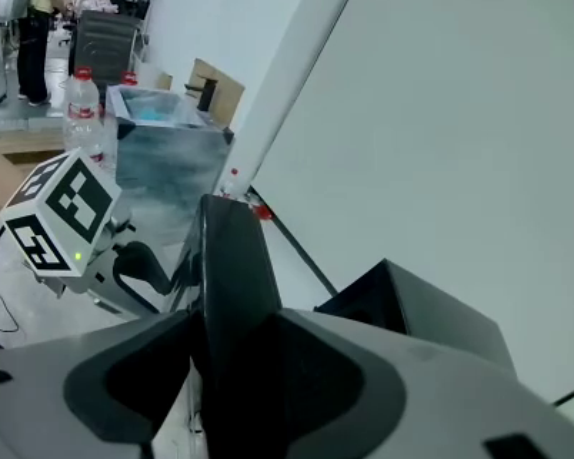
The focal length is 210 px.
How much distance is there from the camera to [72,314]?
66.3 cm

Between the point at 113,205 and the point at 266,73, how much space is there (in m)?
0.881

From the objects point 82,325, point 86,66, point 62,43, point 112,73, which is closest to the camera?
point 82,325

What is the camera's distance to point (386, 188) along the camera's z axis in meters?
0.806

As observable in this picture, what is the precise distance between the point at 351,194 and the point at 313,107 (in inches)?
16.86

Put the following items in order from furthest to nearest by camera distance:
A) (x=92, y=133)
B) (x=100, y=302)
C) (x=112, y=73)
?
1. (x=112, y=73)
2. (x=92, y=133)
3. (x=100, y=302)

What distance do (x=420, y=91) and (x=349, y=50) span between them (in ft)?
1.134

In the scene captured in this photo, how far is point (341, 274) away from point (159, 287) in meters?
0.868

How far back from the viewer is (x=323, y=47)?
2.623ft

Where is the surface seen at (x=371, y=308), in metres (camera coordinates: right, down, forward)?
(0.080, 0.073, 0.198)

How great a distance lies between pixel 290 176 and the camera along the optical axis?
107.0cm

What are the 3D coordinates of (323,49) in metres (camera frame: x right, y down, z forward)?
(0.206, -0.797, 0.803)

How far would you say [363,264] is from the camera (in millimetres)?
917

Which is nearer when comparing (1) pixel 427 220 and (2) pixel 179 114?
(1) pixel 427 220

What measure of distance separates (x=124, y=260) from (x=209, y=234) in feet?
0.515

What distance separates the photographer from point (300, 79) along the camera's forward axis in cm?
89.0

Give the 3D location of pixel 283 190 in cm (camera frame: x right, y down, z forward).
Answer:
(-1.5, -20.3, 111.9)

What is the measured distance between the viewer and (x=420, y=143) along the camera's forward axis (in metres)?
0.694

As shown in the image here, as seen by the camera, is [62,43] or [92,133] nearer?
[92,133]

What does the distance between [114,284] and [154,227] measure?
103.0 cm

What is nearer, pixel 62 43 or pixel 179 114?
pixel 179 114

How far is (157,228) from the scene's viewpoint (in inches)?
41.51

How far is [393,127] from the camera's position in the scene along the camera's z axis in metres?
0.738
